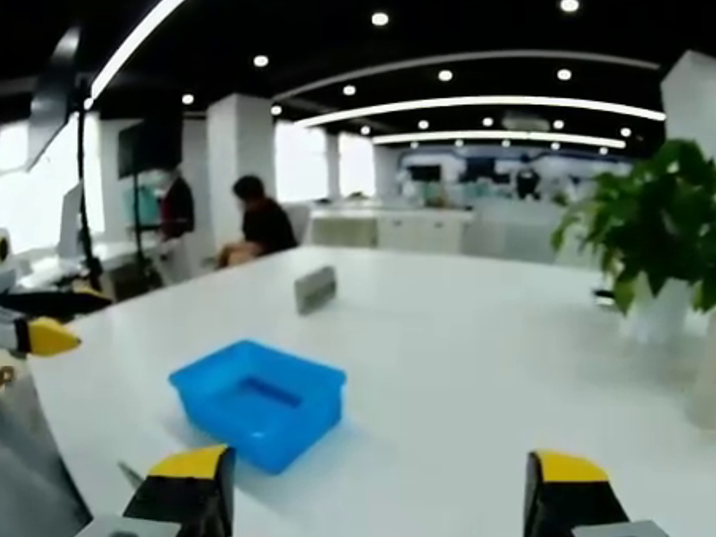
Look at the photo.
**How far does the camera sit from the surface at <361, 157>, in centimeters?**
529 cm

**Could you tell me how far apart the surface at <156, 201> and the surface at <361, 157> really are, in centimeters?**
402 cm

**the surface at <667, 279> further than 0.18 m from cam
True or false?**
true

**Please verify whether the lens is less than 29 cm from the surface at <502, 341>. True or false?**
false

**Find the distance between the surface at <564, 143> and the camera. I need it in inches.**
165 in

